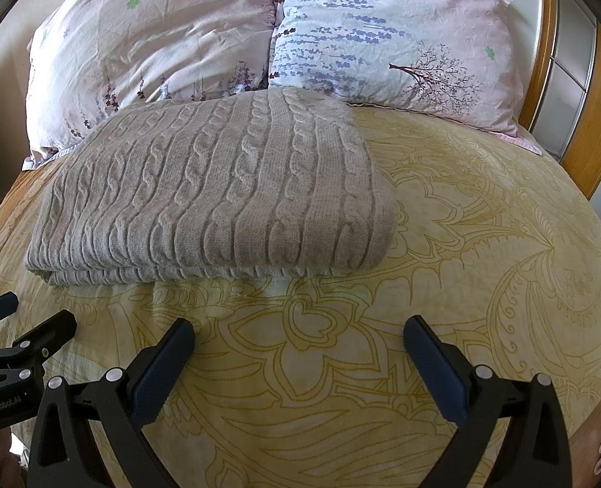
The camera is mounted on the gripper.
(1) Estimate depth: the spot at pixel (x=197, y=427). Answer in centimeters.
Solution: About 7.8 centimeters
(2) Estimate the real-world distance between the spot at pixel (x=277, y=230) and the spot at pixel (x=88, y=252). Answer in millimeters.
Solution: About 104 millimeters
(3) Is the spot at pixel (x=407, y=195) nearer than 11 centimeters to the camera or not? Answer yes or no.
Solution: No
